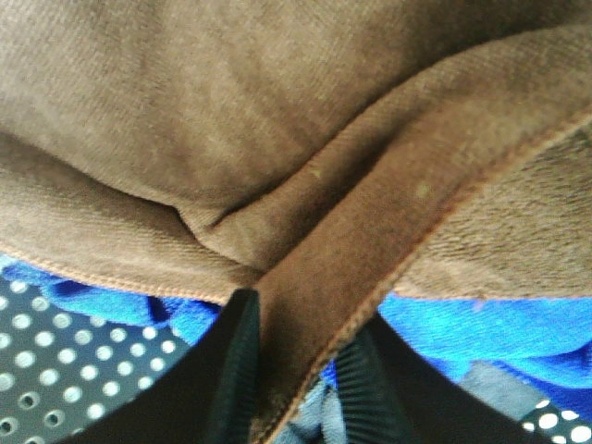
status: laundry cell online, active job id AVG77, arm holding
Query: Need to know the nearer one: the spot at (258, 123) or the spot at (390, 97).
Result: The spot at (390, 97)
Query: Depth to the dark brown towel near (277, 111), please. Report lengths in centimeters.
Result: Around 12.8cm
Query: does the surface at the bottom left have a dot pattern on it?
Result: Yes, light dots
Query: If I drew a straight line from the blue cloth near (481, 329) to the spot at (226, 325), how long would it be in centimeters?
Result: Around 9.6cm
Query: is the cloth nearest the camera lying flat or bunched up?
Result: Bunched up in folds
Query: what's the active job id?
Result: AVG77
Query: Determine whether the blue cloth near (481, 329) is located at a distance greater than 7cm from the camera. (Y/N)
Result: Y
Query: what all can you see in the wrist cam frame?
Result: Cloths, a dotted surface and dark gripper fingers
